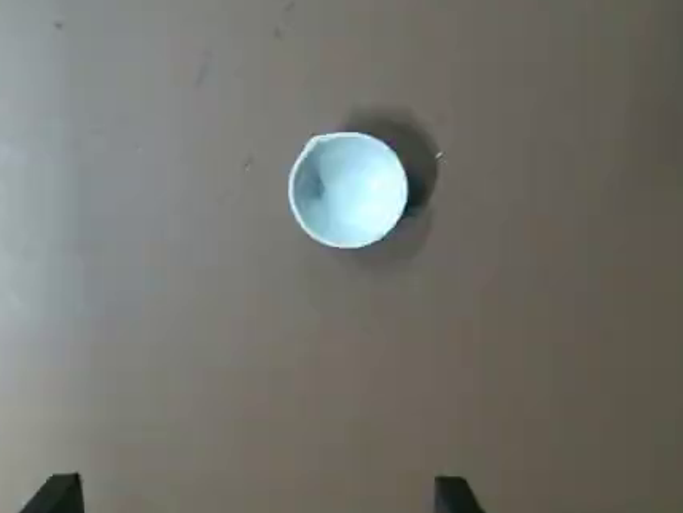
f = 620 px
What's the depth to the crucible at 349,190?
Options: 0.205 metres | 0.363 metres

0.363 metres

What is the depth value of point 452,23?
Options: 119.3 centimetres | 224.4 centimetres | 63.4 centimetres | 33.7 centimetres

33.7 centimetres

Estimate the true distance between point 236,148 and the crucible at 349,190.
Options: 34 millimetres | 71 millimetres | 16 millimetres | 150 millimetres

71 millimetres

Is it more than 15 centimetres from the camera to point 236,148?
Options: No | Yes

Yes

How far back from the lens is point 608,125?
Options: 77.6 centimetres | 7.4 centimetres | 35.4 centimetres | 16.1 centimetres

35.4 centimetres

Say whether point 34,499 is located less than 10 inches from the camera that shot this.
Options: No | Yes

Yes

